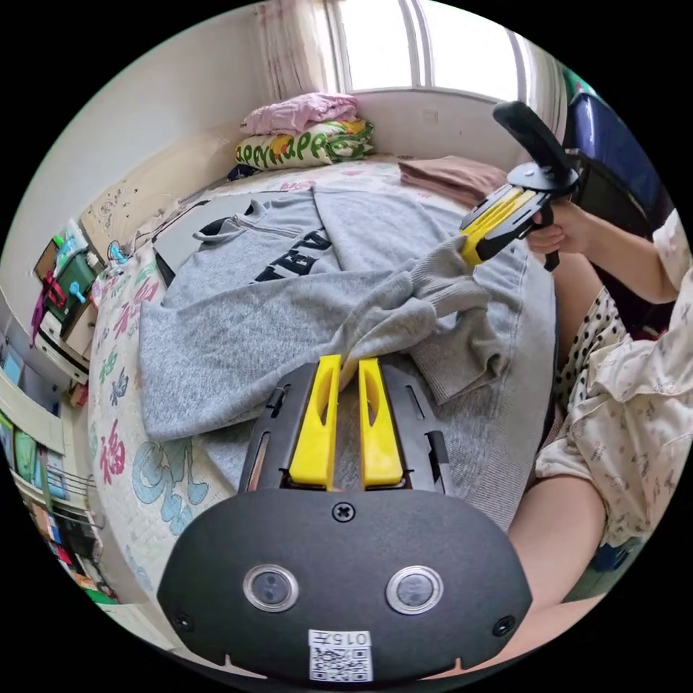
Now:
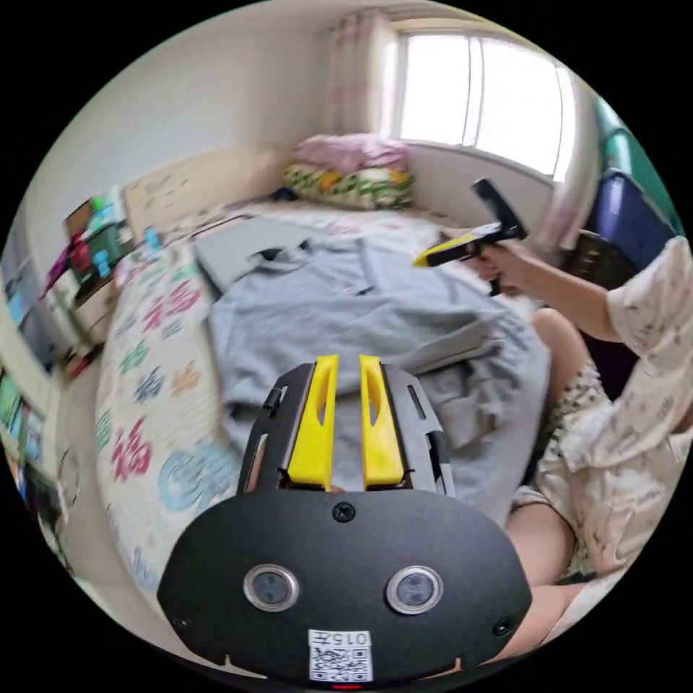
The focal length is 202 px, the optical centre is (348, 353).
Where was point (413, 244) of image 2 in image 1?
[376, 182]
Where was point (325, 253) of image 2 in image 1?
[273, 209]
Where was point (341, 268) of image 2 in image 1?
[291, 218]
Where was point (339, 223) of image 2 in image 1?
[295, 181]
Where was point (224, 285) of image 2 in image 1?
[174, 270]
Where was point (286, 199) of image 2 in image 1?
[241, 176]
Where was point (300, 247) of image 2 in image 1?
[248, 211]
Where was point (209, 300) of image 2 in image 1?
[164, 289]
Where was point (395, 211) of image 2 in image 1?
[357, 161]
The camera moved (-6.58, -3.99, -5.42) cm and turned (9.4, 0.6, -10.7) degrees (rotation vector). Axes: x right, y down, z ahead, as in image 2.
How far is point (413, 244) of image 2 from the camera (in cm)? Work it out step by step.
Same point in image 1: (376, 182)
Lens distortion: too large to triangulate
Estimated depth: about 66.8 cm
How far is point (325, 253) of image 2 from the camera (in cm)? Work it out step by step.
Same point in image 1: (273, 209)
Lens distortion: too large to triangulate
Estimated depth: about 52.5 cm
